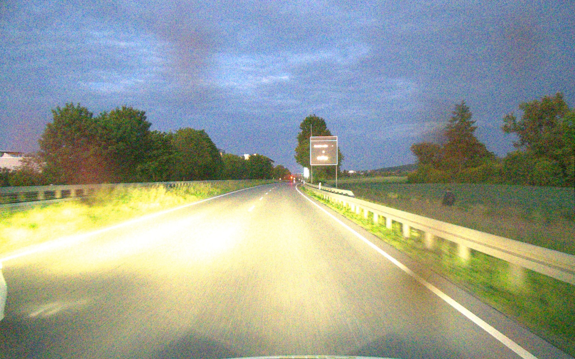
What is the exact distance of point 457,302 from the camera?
19.6ft

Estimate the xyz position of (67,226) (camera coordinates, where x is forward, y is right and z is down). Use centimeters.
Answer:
(1250, -582, 124)

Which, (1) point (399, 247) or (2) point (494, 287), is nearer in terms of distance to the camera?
(2) point (494, 287)

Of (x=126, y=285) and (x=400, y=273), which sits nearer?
(x=126, y=285)

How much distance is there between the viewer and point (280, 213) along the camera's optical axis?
2056cm

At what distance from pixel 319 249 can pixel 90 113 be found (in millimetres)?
52031

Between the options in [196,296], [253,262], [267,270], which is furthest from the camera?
[253,262]

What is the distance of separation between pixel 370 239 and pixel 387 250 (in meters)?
1.79

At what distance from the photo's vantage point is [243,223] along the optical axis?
52.4ft

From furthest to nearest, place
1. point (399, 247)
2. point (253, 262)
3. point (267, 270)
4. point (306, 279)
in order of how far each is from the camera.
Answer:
point (399, 247), point (253, 262), point (267, 270), point (306, 279)

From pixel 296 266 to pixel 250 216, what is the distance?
1103cm

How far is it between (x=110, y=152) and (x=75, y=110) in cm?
619

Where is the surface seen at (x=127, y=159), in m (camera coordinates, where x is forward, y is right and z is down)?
(58.62, -19.95, -1.93)

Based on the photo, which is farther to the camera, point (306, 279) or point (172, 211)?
point (172, 211)

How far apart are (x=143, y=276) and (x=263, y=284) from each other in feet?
6.50

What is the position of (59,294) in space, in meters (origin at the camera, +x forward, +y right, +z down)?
(6.31, -3.03, 1.46)

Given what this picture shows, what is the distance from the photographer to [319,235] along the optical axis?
13.1 meters

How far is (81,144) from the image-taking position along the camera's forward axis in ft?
171

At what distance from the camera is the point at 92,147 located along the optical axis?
51.9 metres

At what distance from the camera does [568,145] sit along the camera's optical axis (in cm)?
6818

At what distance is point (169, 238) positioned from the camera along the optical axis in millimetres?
12091

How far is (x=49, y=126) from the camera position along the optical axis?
53.9 metres

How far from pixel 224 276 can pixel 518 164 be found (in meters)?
73.5
